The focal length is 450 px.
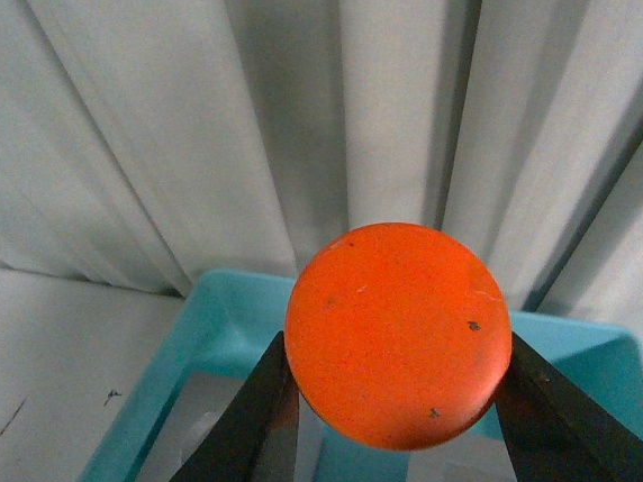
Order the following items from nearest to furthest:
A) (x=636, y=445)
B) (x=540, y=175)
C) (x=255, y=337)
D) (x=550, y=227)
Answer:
(x=636, y=445), (x=540, y=175), (x=550, y=227), (x=255, y=337)

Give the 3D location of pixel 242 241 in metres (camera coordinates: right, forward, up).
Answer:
(-0.063, 0.360, 0.000)

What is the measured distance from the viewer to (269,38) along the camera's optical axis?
249mm

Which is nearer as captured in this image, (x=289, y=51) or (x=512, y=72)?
(x=512, y=72)

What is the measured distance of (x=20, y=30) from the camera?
0.823 ft

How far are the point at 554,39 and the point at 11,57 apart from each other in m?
0.294

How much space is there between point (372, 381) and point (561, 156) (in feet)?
0.643

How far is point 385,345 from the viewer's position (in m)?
0.081

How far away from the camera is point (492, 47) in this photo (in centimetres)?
19.8

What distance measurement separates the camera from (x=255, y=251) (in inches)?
14.42

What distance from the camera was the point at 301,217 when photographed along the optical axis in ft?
1.146

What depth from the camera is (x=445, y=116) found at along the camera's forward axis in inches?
9.69

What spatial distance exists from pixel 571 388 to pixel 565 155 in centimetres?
18.2

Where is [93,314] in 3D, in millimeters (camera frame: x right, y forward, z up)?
(-233, 464, -75)

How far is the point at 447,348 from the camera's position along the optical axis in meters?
0.080

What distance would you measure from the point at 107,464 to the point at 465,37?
0.303 metres

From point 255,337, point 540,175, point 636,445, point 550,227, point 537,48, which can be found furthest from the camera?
point 255,337

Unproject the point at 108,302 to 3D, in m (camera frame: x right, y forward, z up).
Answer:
(-0.221, 0.472, -0.064)

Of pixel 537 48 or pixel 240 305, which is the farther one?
pixel 240 305

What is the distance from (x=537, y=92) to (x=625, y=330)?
18.1cm

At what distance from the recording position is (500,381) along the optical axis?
80mm

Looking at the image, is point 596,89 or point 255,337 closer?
point 596,89

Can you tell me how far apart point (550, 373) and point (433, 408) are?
22mm
